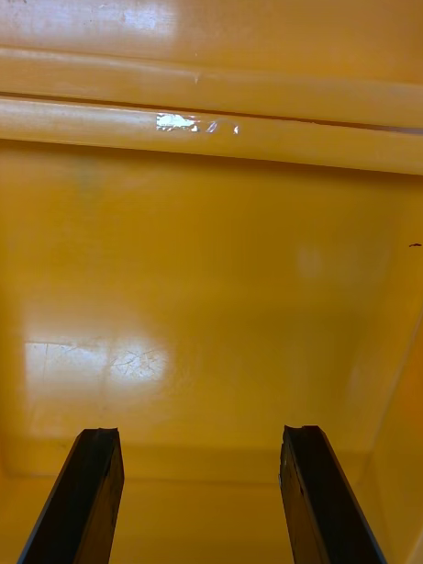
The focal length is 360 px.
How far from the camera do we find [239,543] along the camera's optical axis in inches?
11.32

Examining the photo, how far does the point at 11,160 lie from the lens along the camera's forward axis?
0.195 metres

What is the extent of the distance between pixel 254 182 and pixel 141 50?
90 millimetres

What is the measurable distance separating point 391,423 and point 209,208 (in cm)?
21.7

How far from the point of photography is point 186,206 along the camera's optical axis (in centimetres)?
21.0

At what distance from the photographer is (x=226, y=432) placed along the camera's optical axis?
285 mm

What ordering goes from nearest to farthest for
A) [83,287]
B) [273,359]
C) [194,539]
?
[83,287]
[273,359]
[194,539]

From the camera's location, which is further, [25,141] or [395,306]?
[395,306]

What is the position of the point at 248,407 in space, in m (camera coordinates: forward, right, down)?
(0.276, 0.028, 0.094)

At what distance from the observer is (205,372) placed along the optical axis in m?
0.261

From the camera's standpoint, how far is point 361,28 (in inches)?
6.92

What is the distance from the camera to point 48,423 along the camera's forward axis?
27.5 cm

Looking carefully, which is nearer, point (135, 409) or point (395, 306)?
point (395, 306)

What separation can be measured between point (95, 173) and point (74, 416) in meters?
0.183

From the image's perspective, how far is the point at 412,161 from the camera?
0.464 feet

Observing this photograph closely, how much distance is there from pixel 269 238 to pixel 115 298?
0.346 feet

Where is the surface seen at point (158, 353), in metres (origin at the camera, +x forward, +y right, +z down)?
(0.252, -0.037, 0.049)

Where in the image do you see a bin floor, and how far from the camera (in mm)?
(203, 287), 232 mm
